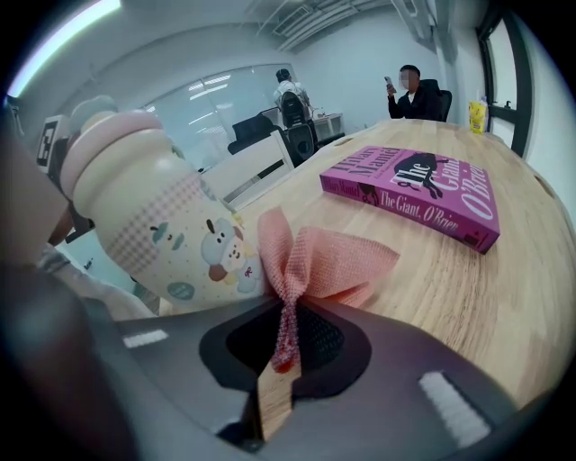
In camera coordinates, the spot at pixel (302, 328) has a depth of 0.09 meters.
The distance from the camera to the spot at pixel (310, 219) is 0.19 meters.
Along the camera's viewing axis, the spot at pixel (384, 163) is 0.18 meters out.
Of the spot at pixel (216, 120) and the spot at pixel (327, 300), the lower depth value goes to the spot at pixel (327, 300).
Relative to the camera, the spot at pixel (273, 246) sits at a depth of 0.11 meters.
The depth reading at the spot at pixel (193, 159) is 1.94 meters.
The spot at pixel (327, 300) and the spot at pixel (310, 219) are 0.12 meters apart.
